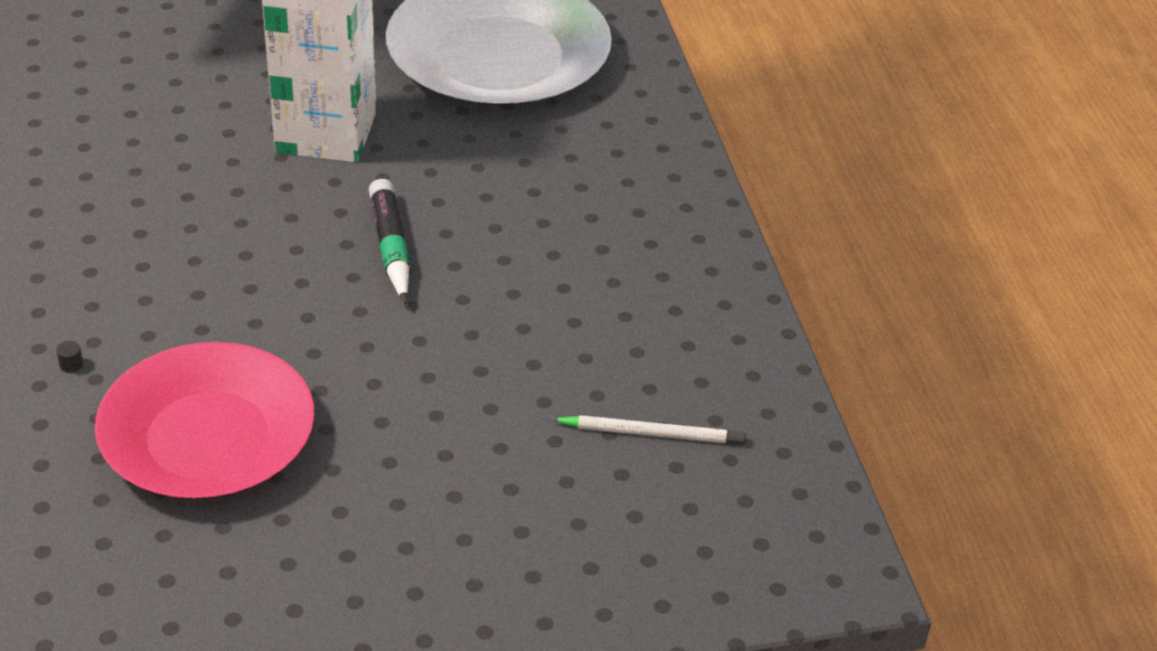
[request] Tell me how far into the scene the spot at column 368, row 424 sits, measured from the camera. (in feet) Just the number.
[reply] 4
[request] Where along the depth axis is the marker seen at column 390, row 235, counting from the camera? (in feet) Just the number.
[reply] 5
[request] distance camera the cap seen at column 70, row 356
(in feet) Just the number.
[reply] 4
[request] what is distance between the spot at column 677, row 25 and the plate seen at column 498, row 46
(in feet) Just the number.
[reply] 4
